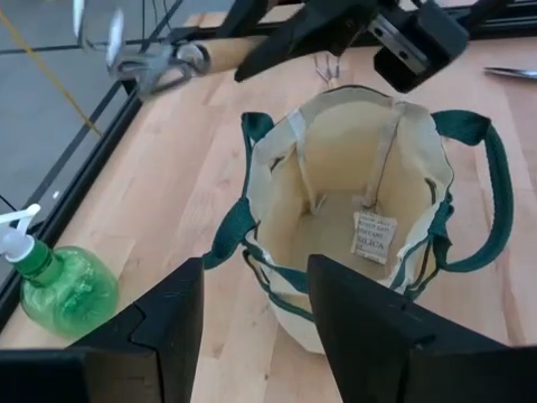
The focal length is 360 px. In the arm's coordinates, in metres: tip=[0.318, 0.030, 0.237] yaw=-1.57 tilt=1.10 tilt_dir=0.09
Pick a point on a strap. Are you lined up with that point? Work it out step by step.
Strap: at (465, 127)
Spot straight below the gripper: below the picture
Gap right in the picture ≈ 0.158 m
Gap up in the picture ≈ 0.162 m
Picture right, in the arm's axes = (cos(yaw), sin(yaw)) = (cos(-1.57), sin(-1.57)) = (0.001, -1.000)
Picture up, in the arm's axes = (-sin(yaw), cos(yaw)) = (1.000, 0.001)
Move = gap right × picture right + gap up × picture up = 0.158 × (0.001, -1.000) + 0.162 × (1.000, 0.001) = (0.162, -0.158) m
Target = tip + move = (0.318, 0.030) + (0.162, -0.158) = (0.480, -0.128) m
Length of the move = √(0.162² + (-0.158)²) = 0.226 m
Lined up (within 0.02 m)? 0.226 ≥ 0.02, so no
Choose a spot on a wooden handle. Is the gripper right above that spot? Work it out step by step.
Wooden handle: at (227, 50)
Spot straight below the gripper: below the picture
Gap right in the picture ≈ -0.004 m
Gap up in the picture ≈ 0.126 m
Picture right, in the arm's axes = (cos(yaw), sin(yaw)) = (cos(-1.57), sin(-1.57)) = (0.001, -1.000)
Picture up, in the arm's axes = (-sin(yaw), cos(yaw)) = (1.000, 0.001)
Move = gap right × picture right + gap up × picture up = -0.004 × (0.001, -1.000) + 0.126 × (1.000, 0.001) = (0.126, 0.004) m
Target = tip + move = (0.318, 0.030) + (0.126, 0.004) = (0.444, 0.034) m
Length of the move = √(0.126² + 0.004²) = 0.126 m
Lined up (within 0.02 m)? 0.126 ≥ 0.02, so no
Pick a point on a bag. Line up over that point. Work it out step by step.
Bag: at (351, 175)
Spot straight below the gripper: below the picture
Gap right in the picture ≈ 0.098 m
Gap up in the picture ≈ 0.224 m
Picture right, in the arm's axes = (cos(yaw), sin(yaw)) = (cos(-1.57), sin(-1.57)) = (0.001, -1.000)
Picture up, in the arm's axes = (-sin(yaw), cos(yaw)) = (1.000, 0.001)
Move = gap right × picture right + gap up × picture up = 0.098 × (0.001, -1.000) + 0.224 × (1.000, 0.001) = (0.224, -0.098) m
Target = tip + move = (0.318, 0.030) + (0.224, -0.098) = (0.542, -0.068) m
Length of the move = √(0.224² + (-0.098)²) = 0.244 m
Lined up before the move (within 0.02 m)? 0.244 ≥ 0.02, so no
